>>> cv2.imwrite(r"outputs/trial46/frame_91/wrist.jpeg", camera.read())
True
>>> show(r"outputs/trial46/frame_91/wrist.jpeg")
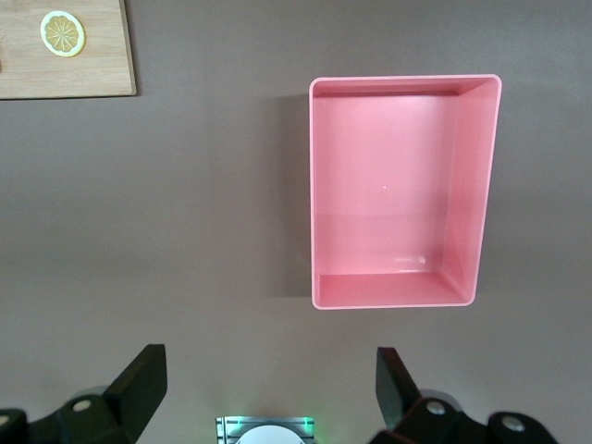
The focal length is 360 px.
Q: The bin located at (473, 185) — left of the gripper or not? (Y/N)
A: N
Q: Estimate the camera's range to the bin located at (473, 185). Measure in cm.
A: 51.0 centimeters
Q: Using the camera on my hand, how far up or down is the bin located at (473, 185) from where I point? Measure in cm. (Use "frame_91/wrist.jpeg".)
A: 7.3 centimeters up
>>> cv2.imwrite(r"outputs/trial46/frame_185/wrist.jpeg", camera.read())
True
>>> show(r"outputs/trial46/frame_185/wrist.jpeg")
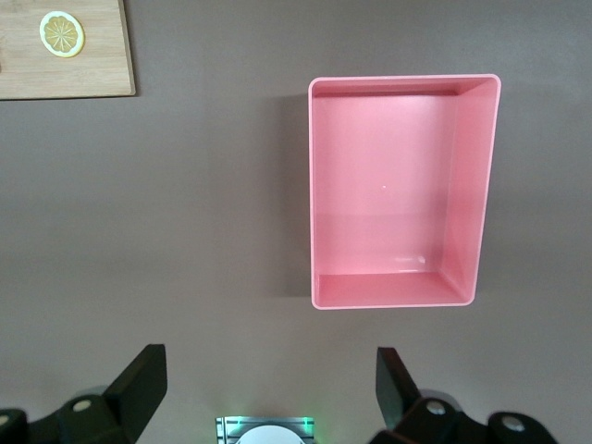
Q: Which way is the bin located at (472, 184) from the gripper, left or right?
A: right
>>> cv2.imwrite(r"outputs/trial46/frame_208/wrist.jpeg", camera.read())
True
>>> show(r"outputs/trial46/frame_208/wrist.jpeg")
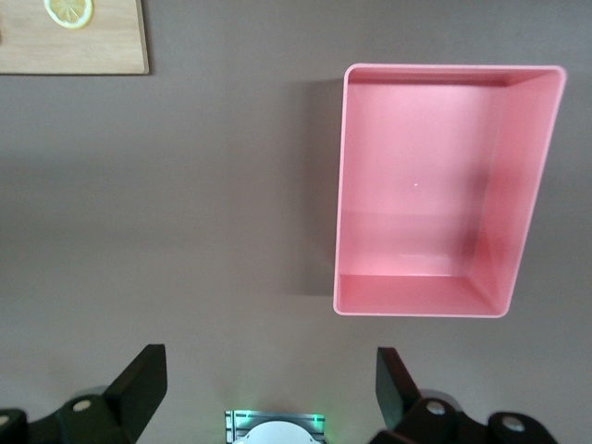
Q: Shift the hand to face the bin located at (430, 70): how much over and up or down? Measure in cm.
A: 16.1 centimeters right, 20.2 centimeters up
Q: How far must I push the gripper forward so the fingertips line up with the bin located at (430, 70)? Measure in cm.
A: 25.8 centimeters
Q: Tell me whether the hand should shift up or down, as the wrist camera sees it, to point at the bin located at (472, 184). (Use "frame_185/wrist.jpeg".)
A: up
